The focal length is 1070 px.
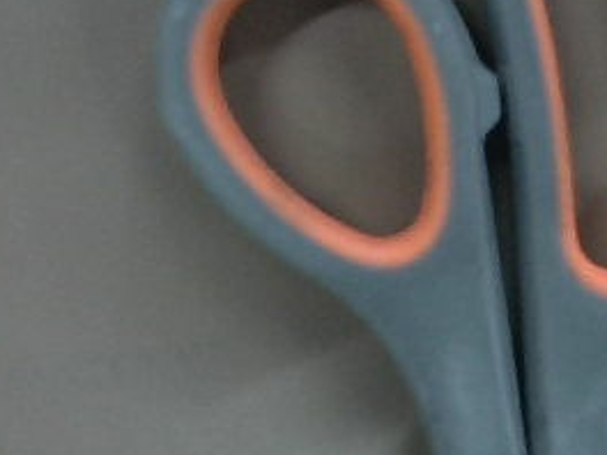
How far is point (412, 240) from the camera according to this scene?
0.452 ft

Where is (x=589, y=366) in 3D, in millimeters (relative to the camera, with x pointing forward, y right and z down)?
(139, 38, 19)

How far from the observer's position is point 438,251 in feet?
0.449

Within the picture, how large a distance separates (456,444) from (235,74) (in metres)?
0.057

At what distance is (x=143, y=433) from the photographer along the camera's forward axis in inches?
6.22

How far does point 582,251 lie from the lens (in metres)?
0.140

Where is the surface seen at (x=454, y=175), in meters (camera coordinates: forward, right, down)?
(0.136, 0.019, -0.007)

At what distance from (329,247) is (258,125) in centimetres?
2.0

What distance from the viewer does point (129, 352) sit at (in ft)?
0.512

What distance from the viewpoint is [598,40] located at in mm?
144

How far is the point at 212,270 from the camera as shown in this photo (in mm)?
154

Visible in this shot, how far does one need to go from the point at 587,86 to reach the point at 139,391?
0.077 meters

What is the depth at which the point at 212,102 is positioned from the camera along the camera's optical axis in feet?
0.460

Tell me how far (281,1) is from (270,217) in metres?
0.029

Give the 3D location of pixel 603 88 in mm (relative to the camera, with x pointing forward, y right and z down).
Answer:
(145, 42, -19)

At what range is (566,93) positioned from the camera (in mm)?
145

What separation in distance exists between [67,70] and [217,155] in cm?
2.6

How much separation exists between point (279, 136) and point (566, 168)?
3.9 centimetres
